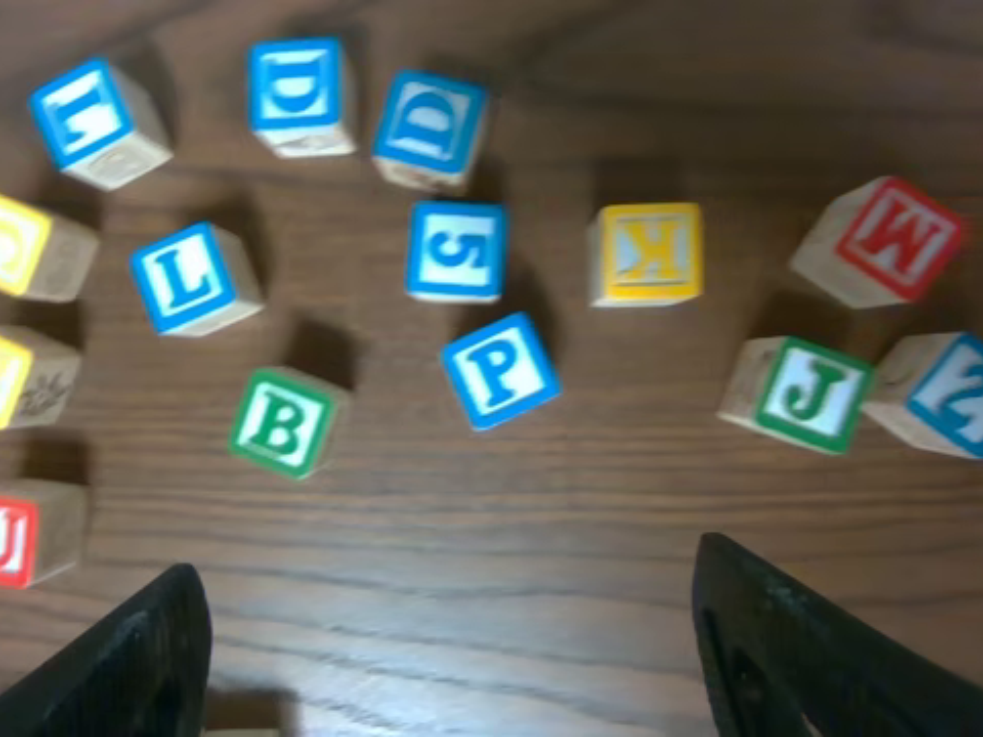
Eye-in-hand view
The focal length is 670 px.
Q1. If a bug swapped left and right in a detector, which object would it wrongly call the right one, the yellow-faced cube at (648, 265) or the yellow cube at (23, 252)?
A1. the yellow cube

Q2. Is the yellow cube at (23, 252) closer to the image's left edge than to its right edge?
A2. yes

